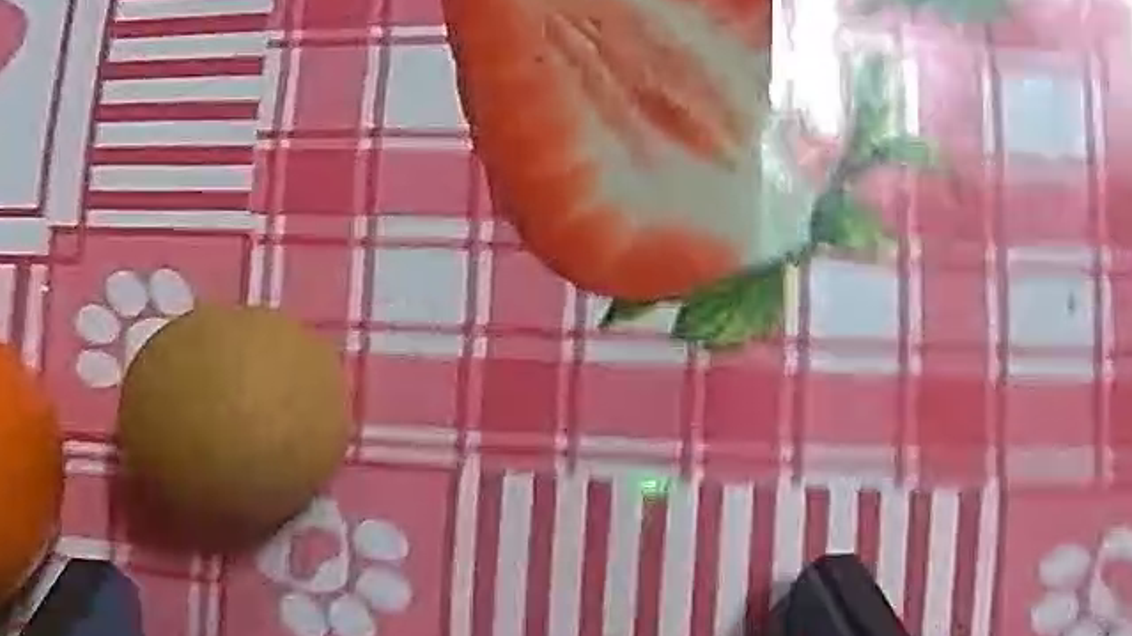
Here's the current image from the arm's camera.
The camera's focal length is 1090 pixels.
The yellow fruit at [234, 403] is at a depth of 11.5 centimetres.
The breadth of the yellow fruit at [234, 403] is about 2.8 centimetres.
